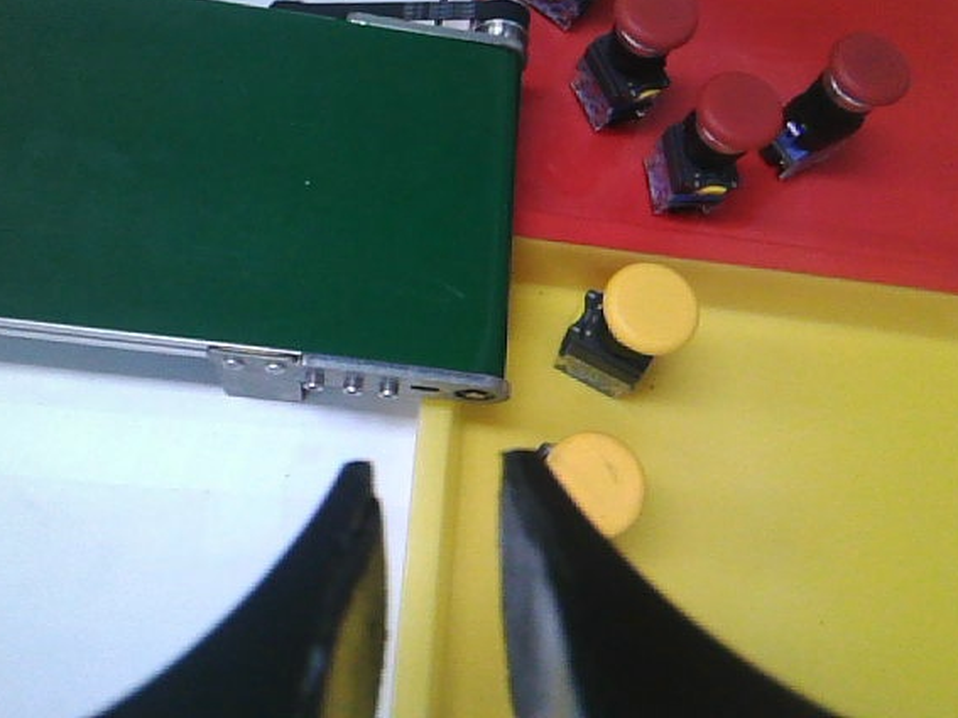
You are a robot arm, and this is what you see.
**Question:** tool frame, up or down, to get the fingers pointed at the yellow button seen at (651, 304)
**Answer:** Move down.

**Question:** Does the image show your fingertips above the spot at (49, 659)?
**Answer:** Yes.

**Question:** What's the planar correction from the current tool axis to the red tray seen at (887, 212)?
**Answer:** The sideways and vertical offset from the gripper's axis to the red tray seen at (887, 212) is 233 mm right and 44 mm down.

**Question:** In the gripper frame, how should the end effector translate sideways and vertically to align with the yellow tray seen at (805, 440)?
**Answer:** It's 168 mm right and 131 mm down in the gripper's frame.

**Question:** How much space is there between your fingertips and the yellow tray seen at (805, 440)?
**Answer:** Looks like 326 mm.

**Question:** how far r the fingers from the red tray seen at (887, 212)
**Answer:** roughly 407 mm

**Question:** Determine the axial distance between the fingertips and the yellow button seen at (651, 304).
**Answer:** Something like 203 mm.

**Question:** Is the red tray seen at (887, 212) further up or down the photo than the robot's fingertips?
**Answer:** In the photo, the red tray seen at (887, 212) appears further up.

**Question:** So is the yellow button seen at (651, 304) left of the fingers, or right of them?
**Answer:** Should be right.

